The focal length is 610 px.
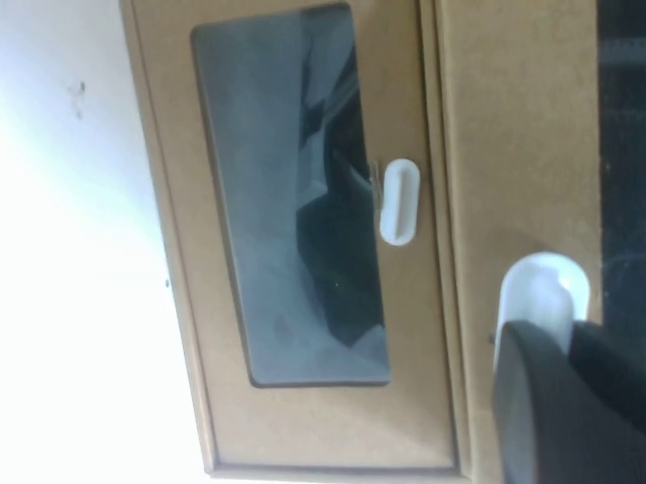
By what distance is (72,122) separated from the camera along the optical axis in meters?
0.249

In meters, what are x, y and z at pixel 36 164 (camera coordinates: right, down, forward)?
(-0.103, -0.031, 0.227)

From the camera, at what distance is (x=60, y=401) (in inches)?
9.07

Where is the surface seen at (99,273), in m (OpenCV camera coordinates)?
(-0.090, 0.010, 0.257)

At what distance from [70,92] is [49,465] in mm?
145

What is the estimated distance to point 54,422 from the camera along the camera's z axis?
0.226 meters

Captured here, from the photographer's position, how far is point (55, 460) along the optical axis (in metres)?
0.225

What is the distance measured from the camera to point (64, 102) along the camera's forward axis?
245mm

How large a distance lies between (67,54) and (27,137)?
4.6 centimetres

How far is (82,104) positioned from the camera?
256mm

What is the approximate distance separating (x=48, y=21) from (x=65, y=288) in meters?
0.105

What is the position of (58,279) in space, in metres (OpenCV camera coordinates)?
(-0.098, 0.012, 0.234)

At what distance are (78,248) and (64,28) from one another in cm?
8.9

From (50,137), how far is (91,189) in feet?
0.094

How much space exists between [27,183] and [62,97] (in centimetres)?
4.3

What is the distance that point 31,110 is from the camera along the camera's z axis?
0.745ft

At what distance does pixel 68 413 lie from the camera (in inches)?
9.19

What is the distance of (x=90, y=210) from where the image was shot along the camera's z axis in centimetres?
25.6
